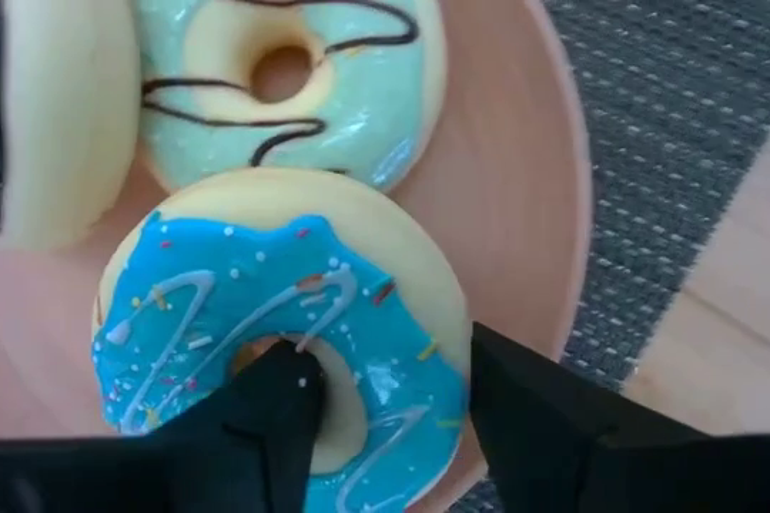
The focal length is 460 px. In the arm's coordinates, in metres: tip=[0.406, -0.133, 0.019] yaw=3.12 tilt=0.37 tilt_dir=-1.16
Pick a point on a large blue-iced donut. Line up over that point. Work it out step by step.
Large blue-iced donut: at (281, 335)
Where the gripper would land: (391, 338)
Gap right in the picture ≈ -0.018 m
Gap up in the picture ≈ 0.005 m
Picture right, in the arm's axes = (cos(yaw), sin(yaw)) = (cos(3.12), sin(3.12)) = (-1.000, 0.022)
Picture up, in the arm's axes = (-sin(yaw), cos(yaw)) = (-0.022, -1.000)
Move = gap right × picture right + gap up × picture up = -0.018 × (-1.000, 0.022) + 0.005 × (-0.022, -1.000) = (0.018, -0.005) m
Target = tip + move = (0.406, -0.133) + (0.018, -0.005) = (0.424, -0.138) m
Distance to move = √(0.018² + (-0.005)²) = 0.019 m
Lined up to begin with (within 0.02 m)? 0.019 < 0.02, so yes
